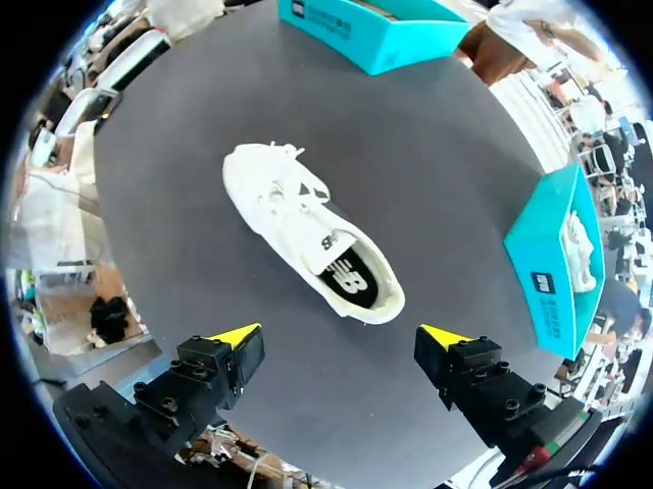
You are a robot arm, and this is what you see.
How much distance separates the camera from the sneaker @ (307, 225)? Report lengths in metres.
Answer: About 0.209 metres.
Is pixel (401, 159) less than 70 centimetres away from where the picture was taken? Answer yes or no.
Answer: Yes.
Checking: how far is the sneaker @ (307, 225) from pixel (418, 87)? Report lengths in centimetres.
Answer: Just about 38.1 centimetres.
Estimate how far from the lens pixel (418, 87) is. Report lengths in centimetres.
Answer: It's roughly 32.3 centimetres from the lens.
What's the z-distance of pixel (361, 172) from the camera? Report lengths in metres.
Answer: Close to 0.309 metres.
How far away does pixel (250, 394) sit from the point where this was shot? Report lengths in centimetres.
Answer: Roughly 28.5 centimetres from the viewpoint.
